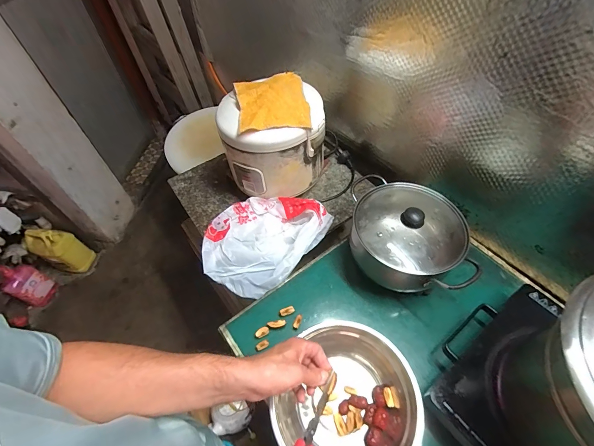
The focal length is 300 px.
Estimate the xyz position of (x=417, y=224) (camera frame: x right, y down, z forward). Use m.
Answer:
(0.232, 0.003, 0.576)

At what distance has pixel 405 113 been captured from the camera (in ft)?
2.388

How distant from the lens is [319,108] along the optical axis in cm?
70.3

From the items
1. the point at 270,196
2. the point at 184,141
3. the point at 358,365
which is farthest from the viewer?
the point at 184,141

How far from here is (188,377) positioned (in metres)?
0.371

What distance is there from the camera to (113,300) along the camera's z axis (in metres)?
1.607

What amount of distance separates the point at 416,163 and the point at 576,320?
511 millimetres

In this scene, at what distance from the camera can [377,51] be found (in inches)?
26.87

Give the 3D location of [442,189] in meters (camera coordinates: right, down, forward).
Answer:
(0.362, -0.082, 0.745)

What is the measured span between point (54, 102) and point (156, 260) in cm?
88.9

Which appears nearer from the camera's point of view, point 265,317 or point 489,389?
point 489,389

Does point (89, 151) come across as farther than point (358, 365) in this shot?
Yes

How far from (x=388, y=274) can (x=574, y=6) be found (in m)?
0.488

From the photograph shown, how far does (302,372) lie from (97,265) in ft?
5.729

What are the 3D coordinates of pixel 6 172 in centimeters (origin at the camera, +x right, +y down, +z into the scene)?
(-126.8, -22.2, 131.2)

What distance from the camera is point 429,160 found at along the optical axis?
735 millimetres

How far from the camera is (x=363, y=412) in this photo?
52.1cm

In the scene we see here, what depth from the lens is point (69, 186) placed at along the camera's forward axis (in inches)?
54.01

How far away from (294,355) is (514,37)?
58.6 cm

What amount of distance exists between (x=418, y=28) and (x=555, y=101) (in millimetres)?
276

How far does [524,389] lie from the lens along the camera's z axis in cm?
48.9

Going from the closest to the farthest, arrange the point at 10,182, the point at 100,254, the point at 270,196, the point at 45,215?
1. the point at 270,196
2. the point at 10,182
3. the point at 45,215
4. the point at 100,254

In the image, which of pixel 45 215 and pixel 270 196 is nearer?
pixel 270 196
